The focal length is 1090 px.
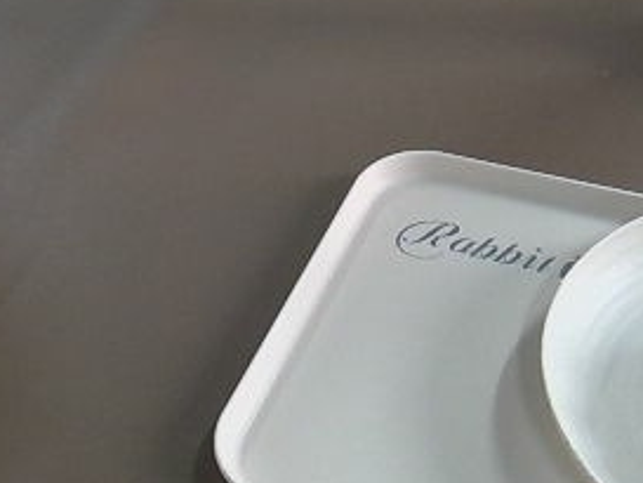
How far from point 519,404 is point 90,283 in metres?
0.211

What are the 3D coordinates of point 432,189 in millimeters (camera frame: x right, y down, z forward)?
(55, -26, 556)

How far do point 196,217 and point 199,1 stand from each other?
0.197 m

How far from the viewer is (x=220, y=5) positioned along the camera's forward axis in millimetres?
688

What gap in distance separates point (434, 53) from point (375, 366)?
234 millimetres

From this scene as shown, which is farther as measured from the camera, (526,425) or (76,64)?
(76,64)

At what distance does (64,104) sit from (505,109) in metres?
0.248

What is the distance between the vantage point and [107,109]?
24.47 inches

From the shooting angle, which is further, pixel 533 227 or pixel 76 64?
pixel 76 64

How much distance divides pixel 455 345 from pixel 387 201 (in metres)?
0.097

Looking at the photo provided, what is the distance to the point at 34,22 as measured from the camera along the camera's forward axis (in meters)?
0.688

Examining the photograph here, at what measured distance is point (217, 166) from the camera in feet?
1.908

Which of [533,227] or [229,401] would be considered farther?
[533,227]

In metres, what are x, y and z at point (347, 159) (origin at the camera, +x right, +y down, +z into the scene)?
(0.013, -0.043, 0.580)

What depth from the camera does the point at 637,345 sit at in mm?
475

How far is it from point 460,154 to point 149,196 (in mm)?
163

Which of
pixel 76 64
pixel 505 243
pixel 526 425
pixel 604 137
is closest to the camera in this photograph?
pixel 526 425

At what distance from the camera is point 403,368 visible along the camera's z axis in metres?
0.476

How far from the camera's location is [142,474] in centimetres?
44.5

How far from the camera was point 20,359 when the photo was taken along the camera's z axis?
49.3 centimetres

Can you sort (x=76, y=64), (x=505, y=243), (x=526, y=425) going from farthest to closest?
(x=76, y=64)
(x=505, y=243)
(x=526, y=425)

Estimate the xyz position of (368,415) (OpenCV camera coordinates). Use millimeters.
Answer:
(20, 74, 459)

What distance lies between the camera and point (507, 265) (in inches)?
20.39
